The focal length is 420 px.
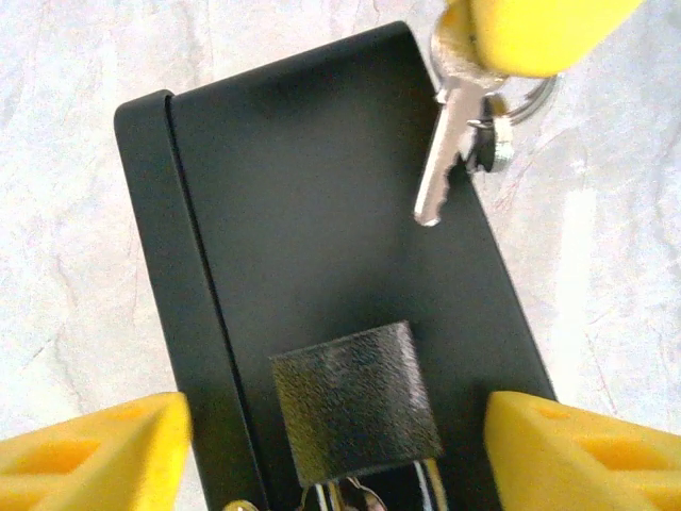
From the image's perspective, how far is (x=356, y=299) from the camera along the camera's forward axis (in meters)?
0.100

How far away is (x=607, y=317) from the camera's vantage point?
0.257 m

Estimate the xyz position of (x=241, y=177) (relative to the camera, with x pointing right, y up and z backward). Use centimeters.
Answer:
(-2.4, 2.0, -10.7)

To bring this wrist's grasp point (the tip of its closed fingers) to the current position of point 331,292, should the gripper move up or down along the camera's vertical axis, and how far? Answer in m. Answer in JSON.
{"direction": "up", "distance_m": 0.027}

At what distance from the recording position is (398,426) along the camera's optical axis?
0.085 meters

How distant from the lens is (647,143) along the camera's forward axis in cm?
26.8

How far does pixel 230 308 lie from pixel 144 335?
21.8 cm

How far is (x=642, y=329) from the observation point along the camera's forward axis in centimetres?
25.4

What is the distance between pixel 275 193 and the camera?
0.106 metres

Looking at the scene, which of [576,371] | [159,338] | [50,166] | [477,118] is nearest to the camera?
[477,118]

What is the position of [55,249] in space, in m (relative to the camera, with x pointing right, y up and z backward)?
(-0.204, 0.005, -0.303)

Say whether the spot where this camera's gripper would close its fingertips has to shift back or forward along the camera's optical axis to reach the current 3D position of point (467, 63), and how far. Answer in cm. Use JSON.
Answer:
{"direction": "back", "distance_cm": 2.2}

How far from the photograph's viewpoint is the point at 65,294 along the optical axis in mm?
298

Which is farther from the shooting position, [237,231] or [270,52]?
[270,52]

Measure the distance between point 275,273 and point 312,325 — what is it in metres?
0.016

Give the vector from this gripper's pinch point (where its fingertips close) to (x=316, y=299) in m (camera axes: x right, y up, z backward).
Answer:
(-0.005, 0.025, -0.008)

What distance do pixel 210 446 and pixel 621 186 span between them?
0.288m

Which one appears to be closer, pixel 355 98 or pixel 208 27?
pixel 355 98

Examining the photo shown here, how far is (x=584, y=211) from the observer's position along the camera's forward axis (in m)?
0.267

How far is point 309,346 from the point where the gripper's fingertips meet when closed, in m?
0.017

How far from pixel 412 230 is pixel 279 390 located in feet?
0.158

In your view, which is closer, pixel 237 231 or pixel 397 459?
pixel 397 459

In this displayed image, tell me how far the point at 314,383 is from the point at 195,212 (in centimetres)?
5.3

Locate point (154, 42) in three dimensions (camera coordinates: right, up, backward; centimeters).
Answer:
(-13.8, 16.5, -31.8)

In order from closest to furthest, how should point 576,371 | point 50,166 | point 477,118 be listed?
point 477,118
point 576,371
point 50,166

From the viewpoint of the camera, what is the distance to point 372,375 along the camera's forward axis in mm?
87
